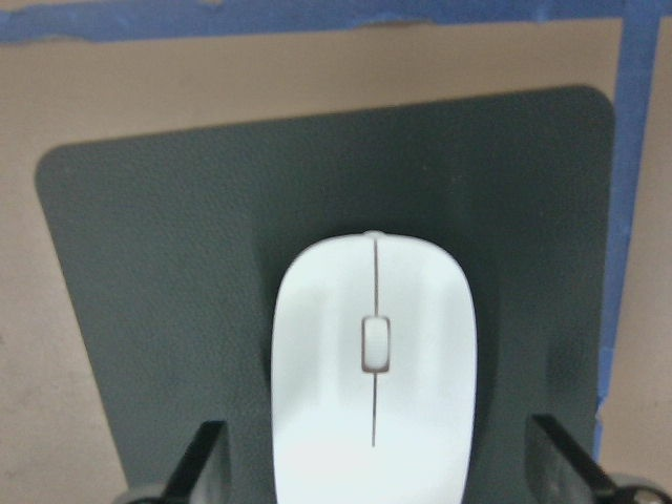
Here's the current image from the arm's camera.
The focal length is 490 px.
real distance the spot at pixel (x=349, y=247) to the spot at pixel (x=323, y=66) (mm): 50
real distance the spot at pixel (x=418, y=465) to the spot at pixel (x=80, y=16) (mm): 159
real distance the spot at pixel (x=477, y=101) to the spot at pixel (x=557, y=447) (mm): 93
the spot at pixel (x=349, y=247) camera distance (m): 0.141
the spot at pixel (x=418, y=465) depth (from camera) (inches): 5.9
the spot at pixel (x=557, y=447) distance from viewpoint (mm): 124
